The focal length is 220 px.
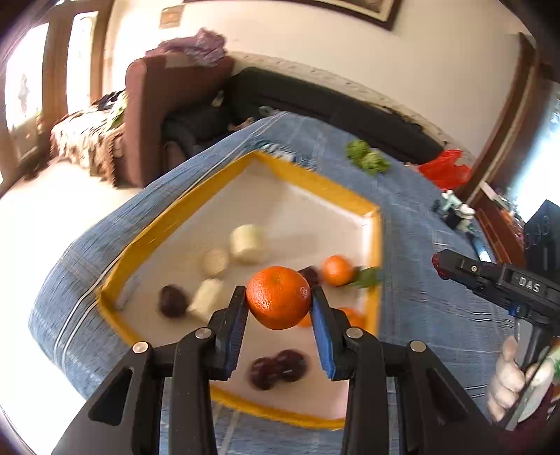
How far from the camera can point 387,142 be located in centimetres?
133.8

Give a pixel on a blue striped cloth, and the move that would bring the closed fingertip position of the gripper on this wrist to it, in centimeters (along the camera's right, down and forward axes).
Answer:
(438, 308), offset (25.7, 8.4, 13.2)

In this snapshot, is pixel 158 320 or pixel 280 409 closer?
pixel 280 409

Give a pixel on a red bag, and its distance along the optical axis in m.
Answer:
(445, 168), 0.989 m

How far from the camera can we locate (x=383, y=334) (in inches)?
8.44

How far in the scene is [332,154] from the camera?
0.525m

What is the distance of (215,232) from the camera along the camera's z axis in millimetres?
248

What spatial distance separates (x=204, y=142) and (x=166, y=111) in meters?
0.346

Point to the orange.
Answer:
[278, 298]

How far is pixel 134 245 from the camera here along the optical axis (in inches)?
6.33

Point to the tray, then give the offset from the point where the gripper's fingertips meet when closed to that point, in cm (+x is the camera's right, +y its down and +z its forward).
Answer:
(308, 175), offset (4.8, -13.2, 20.8)

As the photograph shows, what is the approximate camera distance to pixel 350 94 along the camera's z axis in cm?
138.1

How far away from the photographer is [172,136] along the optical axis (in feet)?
3.713

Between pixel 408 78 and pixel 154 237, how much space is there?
6.408ft

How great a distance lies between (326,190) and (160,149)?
133.7 centimetres

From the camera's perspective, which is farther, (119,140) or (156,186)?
(119,140)

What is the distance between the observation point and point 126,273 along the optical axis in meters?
0.155

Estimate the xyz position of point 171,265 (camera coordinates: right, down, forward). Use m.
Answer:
(-0.110, 0.031, 0.200)

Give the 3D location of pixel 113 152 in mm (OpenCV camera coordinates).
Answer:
(-1141, -567, 1074)

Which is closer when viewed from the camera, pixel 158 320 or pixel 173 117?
pixel 158 320

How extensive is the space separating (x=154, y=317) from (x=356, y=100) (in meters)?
1.684
